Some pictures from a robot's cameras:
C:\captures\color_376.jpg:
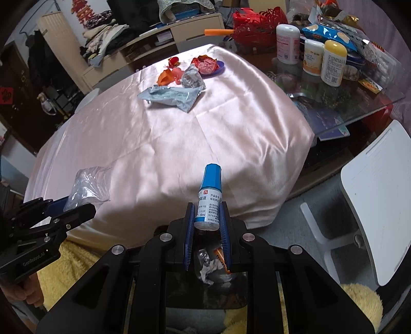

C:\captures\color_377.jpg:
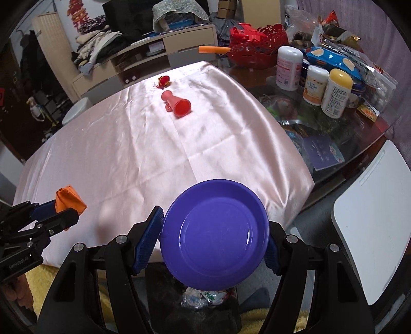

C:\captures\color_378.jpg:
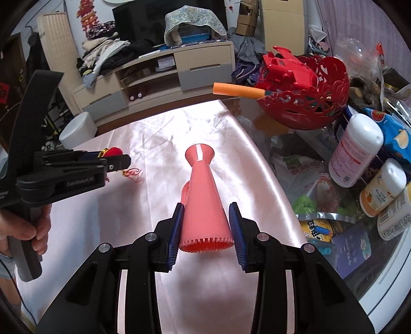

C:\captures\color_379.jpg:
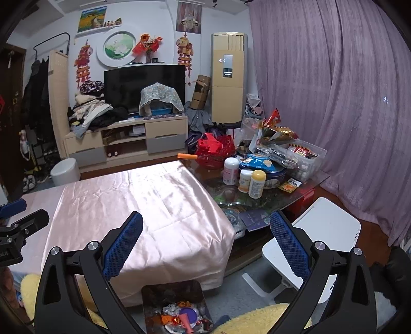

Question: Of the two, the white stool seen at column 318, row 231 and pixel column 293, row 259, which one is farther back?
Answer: the white stool seen at column 318, row 231

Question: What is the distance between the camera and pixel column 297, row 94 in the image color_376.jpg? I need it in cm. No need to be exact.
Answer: about 36cm

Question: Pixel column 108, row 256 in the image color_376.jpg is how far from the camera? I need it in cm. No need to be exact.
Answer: about 6cm

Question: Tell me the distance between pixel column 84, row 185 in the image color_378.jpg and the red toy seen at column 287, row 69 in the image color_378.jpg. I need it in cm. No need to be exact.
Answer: about 35cm

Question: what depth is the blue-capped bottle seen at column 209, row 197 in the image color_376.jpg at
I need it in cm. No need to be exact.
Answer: about 12cm

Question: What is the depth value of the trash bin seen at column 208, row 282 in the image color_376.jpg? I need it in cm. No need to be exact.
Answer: about 41cm

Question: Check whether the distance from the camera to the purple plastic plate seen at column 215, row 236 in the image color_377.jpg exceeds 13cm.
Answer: nope

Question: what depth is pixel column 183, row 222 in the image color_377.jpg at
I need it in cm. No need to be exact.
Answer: about 11cm

